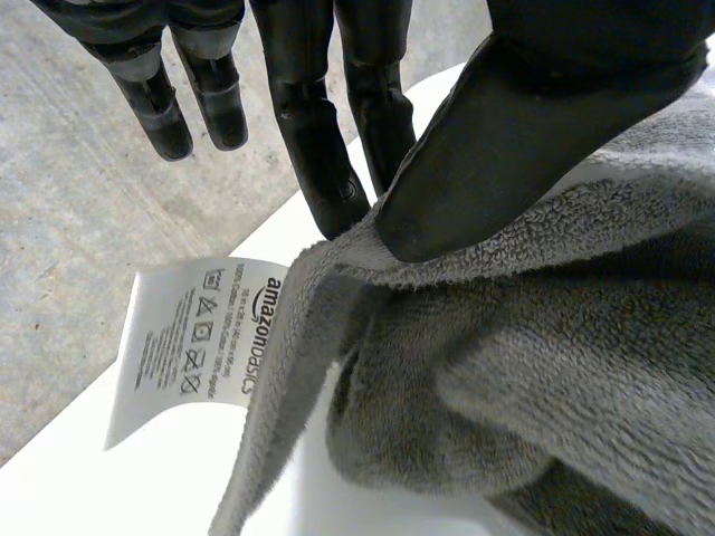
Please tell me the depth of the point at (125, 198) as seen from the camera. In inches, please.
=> roughly 23.9 inches
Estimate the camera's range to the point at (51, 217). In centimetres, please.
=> roughly 55.0 centimetres
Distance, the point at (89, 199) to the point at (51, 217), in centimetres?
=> roughly 5.0 centimetres
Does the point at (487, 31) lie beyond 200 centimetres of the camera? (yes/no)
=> no
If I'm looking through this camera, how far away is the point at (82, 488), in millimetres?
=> roughly 373 millimetres
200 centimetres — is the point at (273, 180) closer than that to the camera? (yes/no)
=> yes
